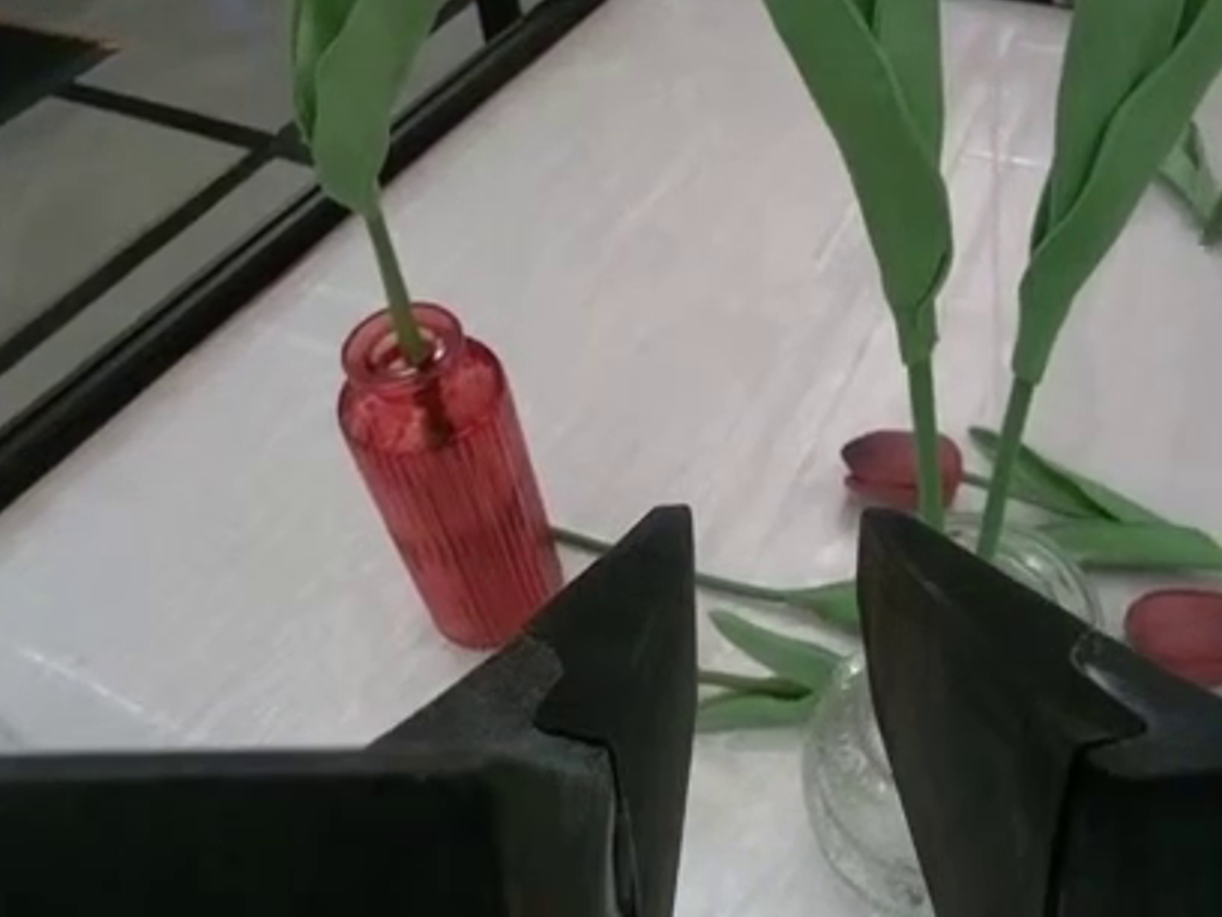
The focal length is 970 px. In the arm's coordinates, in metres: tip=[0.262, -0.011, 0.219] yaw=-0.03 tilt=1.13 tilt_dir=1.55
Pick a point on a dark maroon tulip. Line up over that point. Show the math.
Dark maroon tulip: at (1199, 633)
Going straight down, the gripper lands: below the picture
Offset right in the picture ≈ 0.152 m
Offset up in the picture ≈ 0.102 m
Picture right, in the arm's axes = (cos(yaw), sin(yaw)) = (cos(-0.03), sin(-0.03)) = (1.000, -0.030)
Picture up, in the arm's axes = (-sin(yaw), cos(yaw)) = (0.030, 1.000)
Move = offset right × picture right + offset up × picture up = 0.152 × (1.000, -0.030) + 0.102 × (0.030, 1.000) = (0.155, 0.097) m
Target = tip + move = (0.262, -0.011) + (0.155, 0.097) = (0.417, 0.086) m
Length of the move = √(0.155² + 0.097²) = 0.183 m
Lined up already (within 0.02 m)? 0.183 ≥ 0.02, so no
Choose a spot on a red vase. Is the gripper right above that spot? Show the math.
Red vase: at (426, 418)
Going straight down, the gripper lands: below the picture
Offset right in the picture ≈ -0.089 m
Offset up in the picture ≈ 0.128 m
Picture right, in the arm's axes = (cos(yaw), sin(yaw)) = (cos(-0.03), sin(-0.03)) = (1.000, -0.030)
Picture up, in the arm's axes = (-sin(yaw), cos(yaw)) = (0.030, 1.000)
Move = offset right × picture right + offset up × picture up = -0.089 × (1.000, -0.030) + 0.128 × (0.030, 1.000) = (-0.085, 0.131) m
Target = tip + move = (0.262, -0.011) + (-0.085, 0.131) = (0.177, 0.120) m
Length of the move = √((-0.085)² + 0.131²) = 0.156 m
Lined up (within 0.02 m)? 0.156 ≥ 0.02, so no
